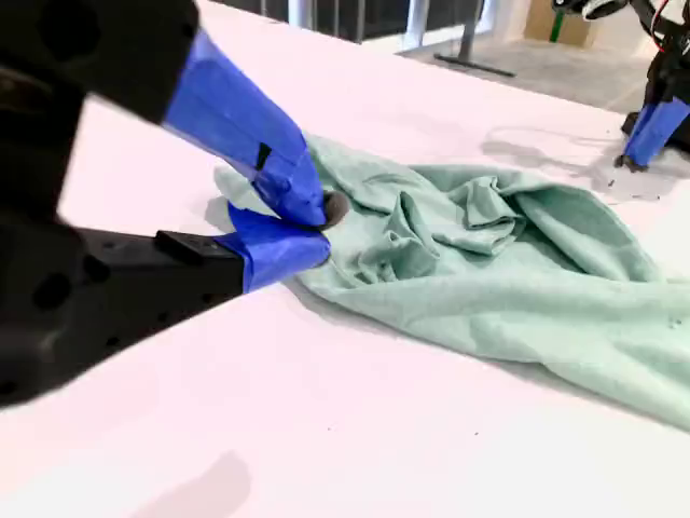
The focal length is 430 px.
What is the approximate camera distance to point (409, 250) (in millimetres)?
106

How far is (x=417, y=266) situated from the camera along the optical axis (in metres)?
0.108

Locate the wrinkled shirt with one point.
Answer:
(519,269)

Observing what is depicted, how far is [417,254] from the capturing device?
106mm

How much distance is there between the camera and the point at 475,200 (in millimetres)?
114
